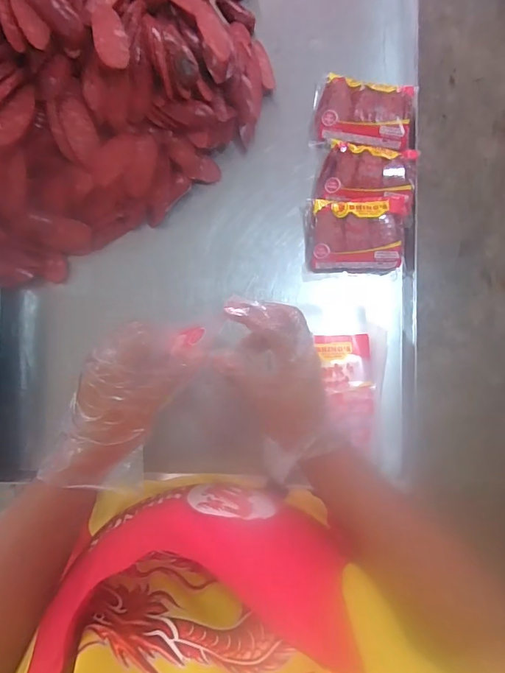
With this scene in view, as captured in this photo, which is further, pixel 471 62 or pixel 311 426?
pixel 471 62

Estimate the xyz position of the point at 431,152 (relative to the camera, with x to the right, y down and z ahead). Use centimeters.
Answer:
(62.3, -64.1, 146.5)

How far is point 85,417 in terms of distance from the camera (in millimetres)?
377

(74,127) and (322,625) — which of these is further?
(74,127)

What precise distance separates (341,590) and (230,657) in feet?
0.331

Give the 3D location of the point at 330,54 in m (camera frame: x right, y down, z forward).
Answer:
(0.120, -0.436, 0.649)

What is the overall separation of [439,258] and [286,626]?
4.626 feet

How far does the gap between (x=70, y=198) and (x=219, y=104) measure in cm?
23.8

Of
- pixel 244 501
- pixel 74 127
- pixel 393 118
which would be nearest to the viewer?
pixel 244 501

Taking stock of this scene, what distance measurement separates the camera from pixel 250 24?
2.038 ft

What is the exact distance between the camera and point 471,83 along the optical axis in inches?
57.54

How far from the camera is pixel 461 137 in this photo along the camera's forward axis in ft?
4.660

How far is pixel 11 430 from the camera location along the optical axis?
24.13 inches

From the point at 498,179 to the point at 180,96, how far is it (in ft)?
4.204

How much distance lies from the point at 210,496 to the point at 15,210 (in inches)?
16.66

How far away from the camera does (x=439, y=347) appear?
4.720 ft

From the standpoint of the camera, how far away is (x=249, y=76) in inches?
23.01

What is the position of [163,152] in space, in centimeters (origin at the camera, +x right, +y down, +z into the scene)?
(-12.1, -24.9, 56.8)

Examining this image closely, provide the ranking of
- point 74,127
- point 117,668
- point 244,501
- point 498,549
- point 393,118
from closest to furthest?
1. point 117,668
2. point 244,501
3. point 74,127
4. point 393,118
5. point 498,549

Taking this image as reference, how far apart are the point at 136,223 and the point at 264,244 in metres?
0.187

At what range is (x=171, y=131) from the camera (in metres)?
0.557

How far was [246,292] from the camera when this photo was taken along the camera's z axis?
60.7cm

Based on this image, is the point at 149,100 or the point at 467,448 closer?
the point at 149,100
